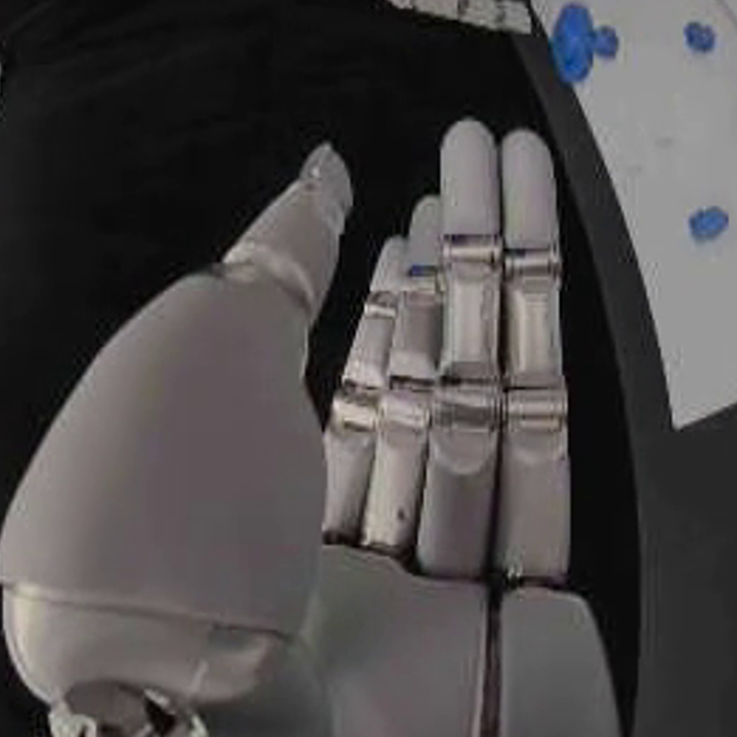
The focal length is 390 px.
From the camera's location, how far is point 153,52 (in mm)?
913

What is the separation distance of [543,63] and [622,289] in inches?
8.72

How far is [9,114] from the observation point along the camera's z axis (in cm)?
83.0

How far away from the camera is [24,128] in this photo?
81.3 centimetres

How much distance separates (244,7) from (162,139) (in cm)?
51.6

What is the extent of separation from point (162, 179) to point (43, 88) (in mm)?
745

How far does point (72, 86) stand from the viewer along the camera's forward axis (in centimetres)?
87.0

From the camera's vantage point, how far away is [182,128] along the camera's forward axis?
0.826 metres

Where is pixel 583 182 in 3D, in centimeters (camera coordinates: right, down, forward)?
(21.3, -13.5, 33.3)

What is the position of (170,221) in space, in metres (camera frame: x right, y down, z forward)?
(-0.429, -0.259, 0.748)

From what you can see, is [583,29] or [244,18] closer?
[583,29]

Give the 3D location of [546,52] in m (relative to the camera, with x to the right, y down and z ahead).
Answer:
(0.205, -0.259, 0.345)

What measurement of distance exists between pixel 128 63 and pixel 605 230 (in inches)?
51.46

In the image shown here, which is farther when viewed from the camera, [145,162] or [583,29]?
[145,162]

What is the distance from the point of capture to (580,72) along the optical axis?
278 millimetres

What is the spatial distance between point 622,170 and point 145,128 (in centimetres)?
104.4

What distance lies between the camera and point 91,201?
2.471 ft

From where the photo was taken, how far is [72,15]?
3.005ft

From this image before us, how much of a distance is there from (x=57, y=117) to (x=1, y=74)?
0.564 meters

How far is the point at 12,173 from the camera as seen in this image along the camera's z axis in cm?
75.6
